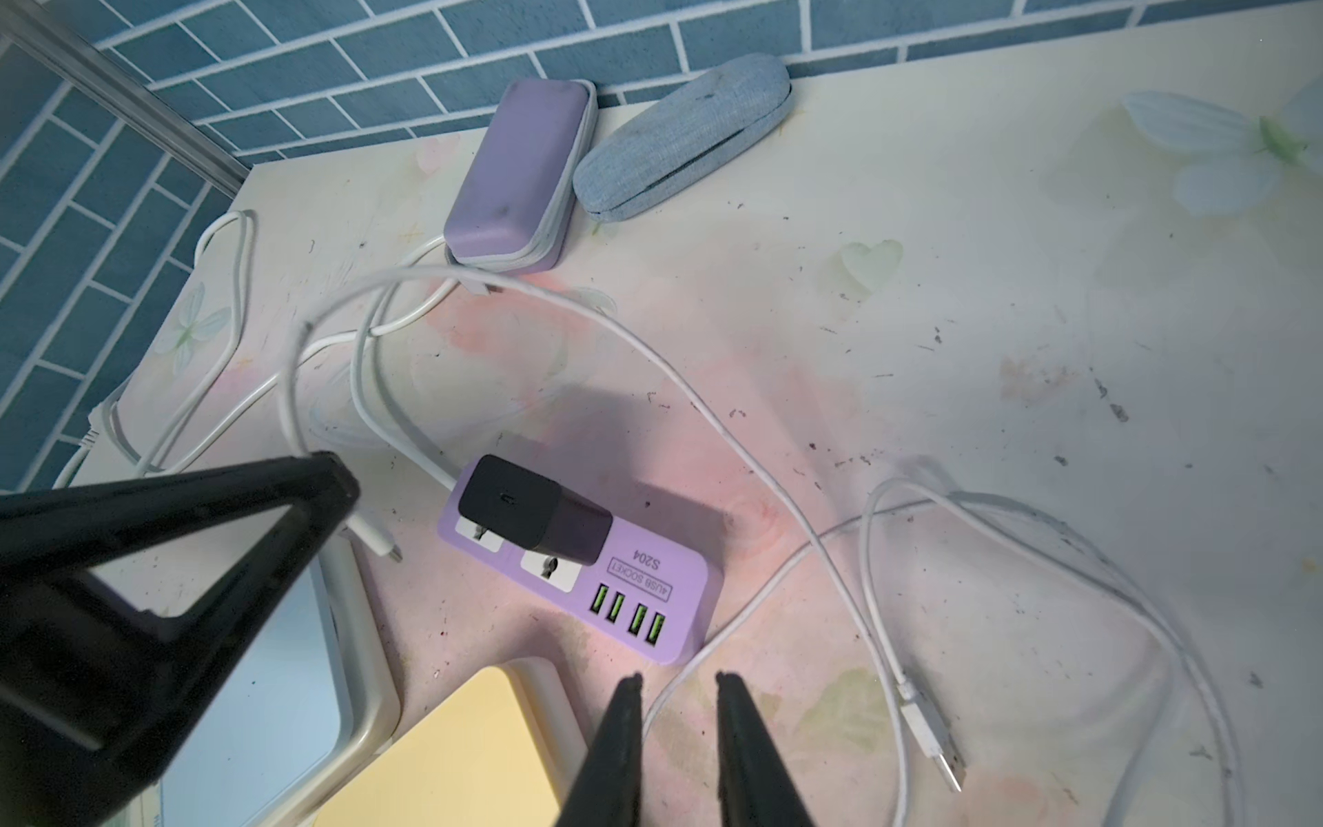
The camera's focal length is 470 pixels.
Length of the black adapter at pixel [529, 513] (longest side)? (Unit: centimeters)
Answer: 6.8 cm
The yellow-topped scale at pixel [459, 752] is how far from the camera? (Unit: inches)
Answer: 8.5 in
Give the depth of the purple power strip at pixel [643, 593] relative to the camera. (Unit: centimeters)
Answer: 21.9 cm
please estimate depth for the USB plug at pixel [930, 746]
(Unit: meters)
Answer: 0.185 m
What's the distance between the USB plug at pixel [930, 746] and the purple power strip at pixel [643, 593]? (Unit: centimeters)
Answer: 12.9 cm
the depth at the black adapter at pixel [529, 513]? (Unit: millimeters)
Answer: 194 mm
